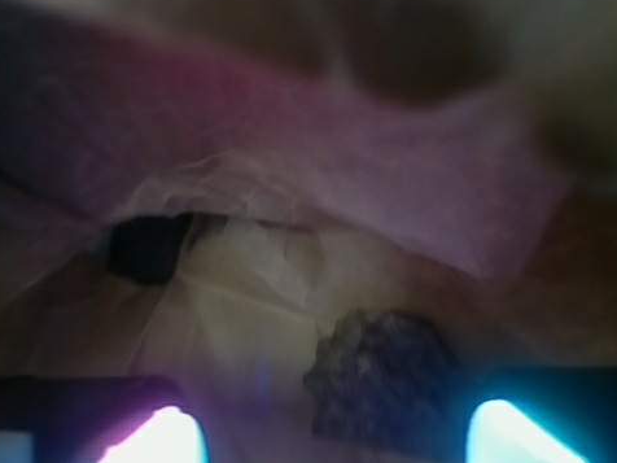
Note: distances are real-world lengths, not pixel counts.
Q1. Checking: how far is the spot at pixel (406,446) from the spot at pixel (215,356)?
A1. 2.1in.

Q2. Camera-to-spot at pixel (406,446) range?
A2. 4.0in.

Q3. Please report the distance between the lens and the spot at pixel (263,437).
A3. 4.0in.

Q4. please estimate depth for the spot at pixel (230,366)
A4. 4.3in.

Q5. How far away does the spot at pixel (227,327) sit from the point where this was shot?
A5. 4.4in.

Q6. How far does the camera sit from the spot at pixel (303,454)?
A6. 4.0in.

